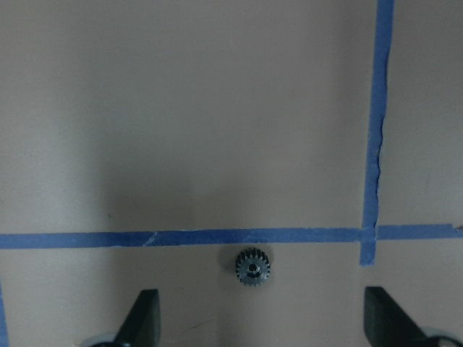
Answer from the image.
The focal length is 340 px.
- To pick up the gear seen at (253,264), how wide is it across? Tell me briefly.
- Measured across, the gear seen at (253,264) comes to 21 mm.
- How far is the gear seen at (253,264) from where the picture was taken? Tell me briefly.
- Seen from the camera, the gear seen at (253,264) lies at a depth of 209 mm.
